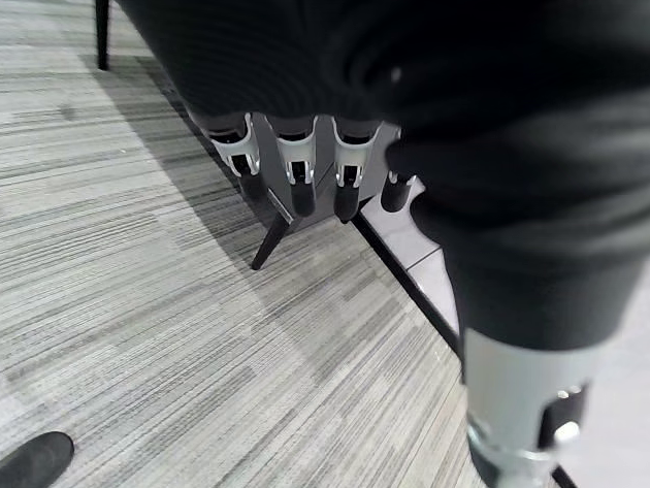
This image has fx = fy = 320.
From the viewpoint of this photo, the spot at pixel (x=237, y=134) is 121 millimetres away.
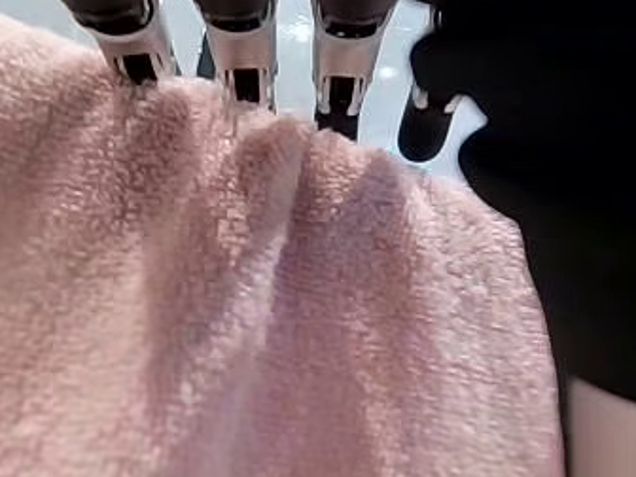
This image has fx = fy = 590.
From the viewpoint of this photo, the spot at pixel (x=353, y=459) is 142 millimetres away.
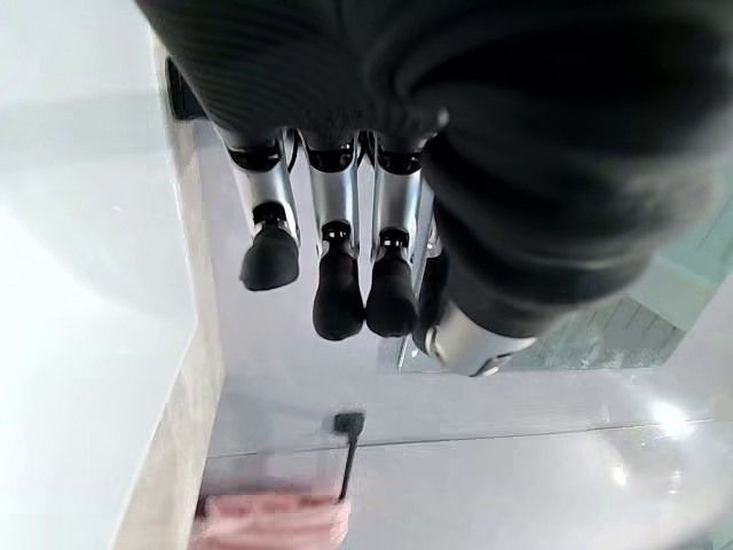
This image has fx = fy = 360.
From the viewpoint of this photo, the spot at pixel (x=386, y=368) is 676 millimetres away.
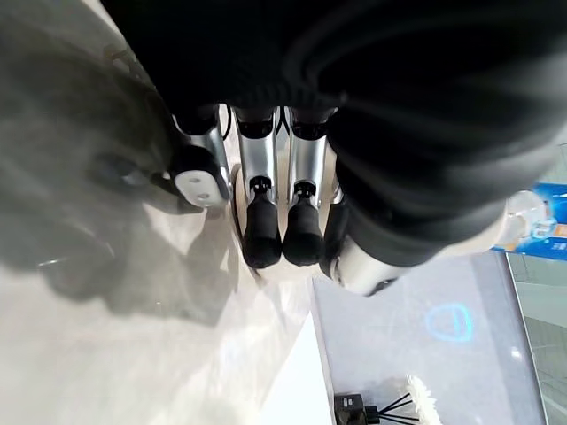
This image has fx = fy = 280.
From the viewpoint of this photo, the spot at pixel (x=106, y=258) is 83 millimetres away.
